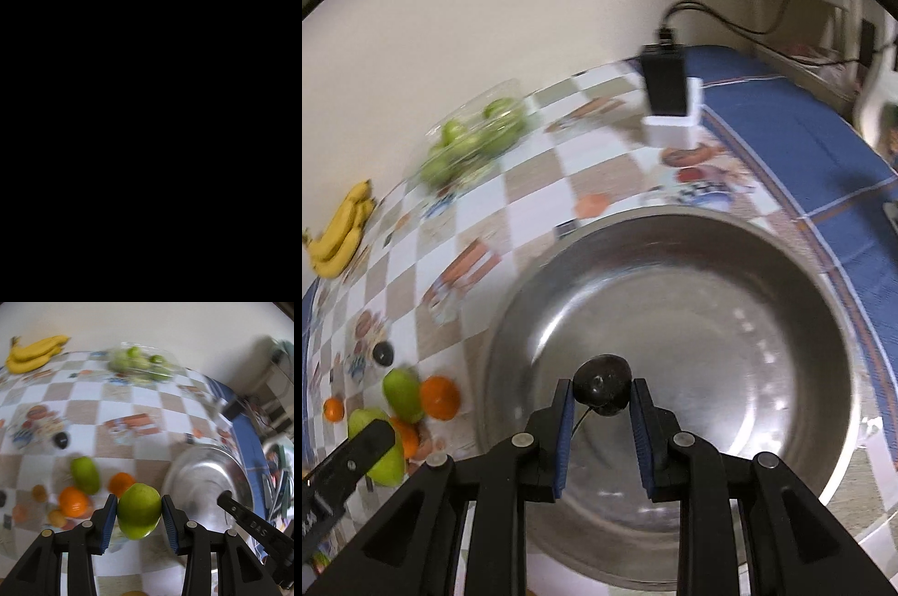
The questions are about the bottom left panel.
Operator: When you look at this picture and think about how far things are from the camera, which would you say is nearer, the green mango @ (138, 511) or the tablecloth @ (113, 410)? Answer in a sentence.
Robot: Between the green mango @ (138, 511) and the tablecloth @ (113, 410), the one closer to the camera is the green mango.
Operator: i need the depth for the spot at (162, 382)
Answer in a sentence.
Robot: The spot at (162, 382) is at a depth of 34.9 centimeters.
Operator: In this picture, how far from the camera is the spot at (228, 371)? Answer in a sentence.
Robot: The spot at (228, 371) appears at a camera distance of 45.3 centimeters.
Operator: How much depth separates the spot at (78, 452) from the spot at (108, 392)? Answer in a sentence.
Robot: Seen from the camera, the spot at (108, 392) lies further off than the spot at (78, 452) by about 7.3 centimeters.
Operator: The spot at (130, 567) further away than the spot at (154, 440)?
Robot: Nope
Operator: How far from the camera would you say the spot at (147, 357) is? Answer in a sentence.
Robot: The camera depth at the spot at (147, 357) is 36.3 centimeters.
Operator: What's the straight distance from the tablecloth @ (113, 410) over to the green mango @ (138, 511)? Answer in a sentence.
Robot: The tablecloth @ (113, 410) and the green mango @ (138, 511) sit about 20.8 centimeters from each other.
